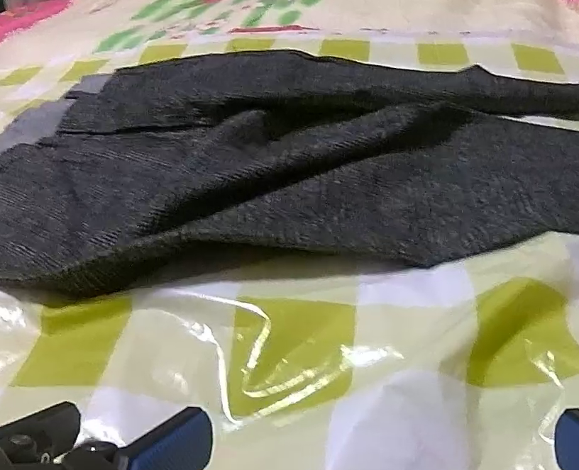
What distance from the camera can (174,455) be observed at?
0.11 metres

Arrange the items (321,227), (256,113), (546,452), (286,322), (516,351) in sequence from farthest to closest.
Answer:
(256,113) > (321,227) > (286,322) > (516,351) > (546,452)

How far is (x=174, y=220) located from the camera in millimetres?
281

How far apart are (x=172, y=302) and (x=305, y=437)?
96 millimetres

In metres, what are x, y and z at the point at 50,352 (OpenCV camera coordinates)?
(-0.116, 0.052, 0.231)

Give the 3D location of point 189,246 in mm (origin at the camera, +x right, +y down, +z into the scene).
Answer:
(-51, 5, 267)

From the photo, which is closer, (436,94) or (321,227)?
(321,227)

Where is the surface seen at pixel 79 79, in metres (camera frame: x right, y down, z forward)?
(-0.259, -0.189, 0.588)

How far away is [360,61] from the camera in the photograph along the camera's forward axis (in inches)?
21.09

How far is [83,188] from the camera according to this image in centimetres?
34.8

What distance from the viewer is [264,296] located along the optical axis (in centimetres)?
24.0

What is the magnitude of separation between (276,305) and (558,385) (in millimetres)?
125

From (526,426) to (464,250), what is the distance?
0.348 ft

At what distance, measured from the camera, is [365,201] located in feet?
0.95

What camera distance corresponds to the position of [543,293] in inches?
8.47

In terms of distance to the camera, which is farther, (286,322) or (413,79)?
(413,79)

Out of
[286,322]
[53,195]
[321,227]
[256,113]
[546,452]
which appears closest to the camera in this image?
[546,452]

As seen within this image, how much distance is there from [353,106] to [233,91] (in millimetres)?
90

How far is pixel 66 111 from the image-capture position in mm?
441

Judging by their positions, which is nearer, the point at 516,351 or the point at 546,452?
the point at 546,452

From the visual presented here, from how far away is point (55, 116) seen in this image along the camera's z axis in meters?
0.44

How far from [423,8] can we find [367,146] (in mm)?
475

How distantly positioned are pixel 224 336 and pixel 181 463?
11.9cm
